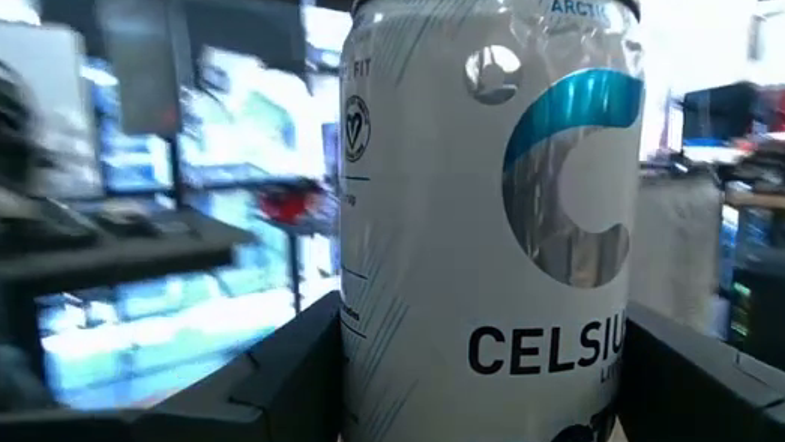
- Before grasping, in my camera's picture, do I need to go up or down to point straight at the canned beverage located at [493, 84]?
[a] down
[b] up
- b
